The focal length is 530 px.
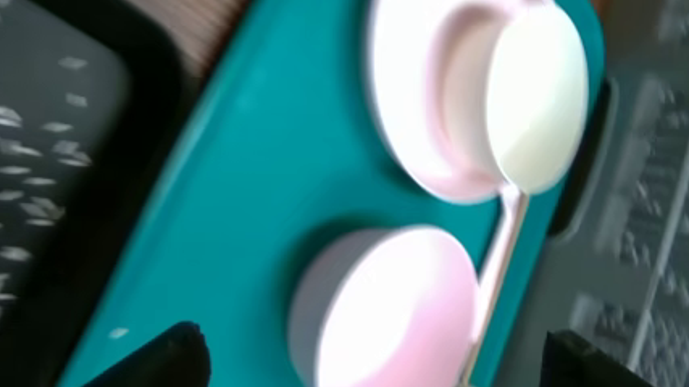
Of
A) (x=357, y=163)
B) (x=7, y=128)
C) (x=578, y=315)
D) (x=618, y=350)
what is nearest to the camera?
(x=7, y=128)

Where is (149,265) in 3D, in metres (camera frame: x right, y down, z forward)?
(-0.086, 0.031, 0.239)

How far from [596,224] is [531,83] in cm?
14.9

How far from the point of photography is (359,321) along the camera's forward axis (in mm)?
321

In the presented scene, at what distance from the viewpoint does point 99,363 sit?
232mm

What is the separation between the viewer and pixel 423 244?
0.293 meters

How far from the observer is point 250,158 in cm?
26.0

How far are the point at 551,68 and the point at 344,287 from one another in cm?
20.6

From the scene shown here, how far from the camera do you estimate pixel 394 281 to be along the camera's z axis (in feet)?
1.076

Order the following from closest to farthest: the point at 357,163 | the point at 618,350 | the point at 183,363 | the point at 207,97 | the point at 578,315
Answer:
the point at 183,363
the point at 207,97
the point at 357,163
the point at 618,350
the point at 578,315

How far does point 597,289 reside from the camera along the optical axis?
394 mm

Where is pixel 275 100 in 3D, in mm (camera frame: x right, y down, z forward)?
(-34, -47, 263)

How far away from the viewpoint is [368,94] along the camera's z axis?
11.41 inches

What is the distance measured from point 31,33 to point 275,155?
4.54 inches

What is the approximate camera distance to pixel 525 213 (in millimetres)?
417

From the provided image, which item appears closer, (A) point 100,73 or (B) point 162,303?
(A) point 100,73

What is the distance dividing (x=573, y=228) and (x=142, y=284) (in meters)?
0.330

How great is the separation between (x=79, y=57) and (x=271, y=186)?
10.4 centimetres

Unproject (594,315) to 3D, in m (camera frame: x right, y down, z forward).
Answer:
(0.190, 0.092, 0.391)

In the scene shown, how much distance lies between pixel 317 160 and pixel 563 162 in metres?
0.180

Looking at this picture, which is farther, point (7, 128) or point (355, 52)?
point (355, 52)

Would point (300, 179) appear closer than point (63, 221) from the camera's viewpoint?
No

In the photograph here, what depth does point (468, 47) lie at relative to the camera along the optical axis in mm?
320
